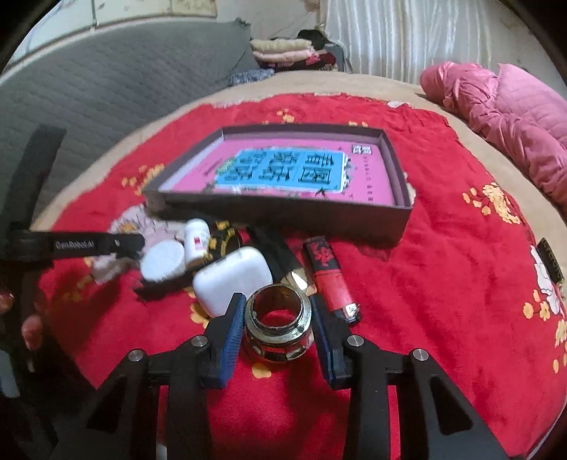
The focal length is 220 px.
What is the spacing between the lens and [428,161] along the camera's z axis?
0.913ft

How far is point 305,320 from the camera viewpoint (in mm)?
107

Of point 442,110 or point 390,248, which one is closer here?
point 390,248

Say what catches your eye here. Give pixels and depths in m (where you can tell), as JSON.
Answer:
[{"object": "red lighter", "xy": [331, 279], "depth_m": 0.159}, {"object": "grey quilted headboard", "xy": [106, 88]}, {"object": "yellow-black tape measure", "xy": [222, 240], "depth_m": 0.166}, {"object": "brass metal fitting", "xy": [278, 327], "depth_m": 0.103}, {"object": "white case", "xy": [232, 276], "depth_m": 0.150}]

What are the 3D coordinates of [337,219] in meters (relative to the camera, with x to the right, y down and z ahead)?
(0.050, -0.020, 0.183)

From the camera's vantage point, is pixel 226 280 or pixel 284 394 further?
pixel 226 280

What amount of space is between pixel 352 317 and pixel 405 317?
4.2 centimetres

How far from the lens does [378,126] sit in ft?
1.270

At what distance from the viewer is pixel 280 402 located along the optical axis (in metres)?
0.108

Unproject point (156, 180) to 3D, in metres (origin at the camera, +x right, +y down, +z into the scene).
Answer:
(-0.170, -0.086, 0.261)

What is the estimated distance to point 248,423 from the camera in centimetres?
9.9

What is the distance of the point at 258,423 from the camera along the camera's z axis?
0.324ft

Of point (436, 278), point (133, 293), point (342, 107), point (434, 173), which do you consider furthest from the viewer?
point (342, 107)

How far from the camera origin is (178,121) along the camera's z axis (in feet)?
1.807

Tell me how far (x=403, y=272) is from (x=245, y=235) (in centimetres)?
14.5

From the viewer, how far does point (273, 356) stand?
0.367ft

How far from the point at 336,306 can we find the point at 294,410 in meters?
0.077

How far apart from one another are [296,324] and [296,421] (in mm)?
66
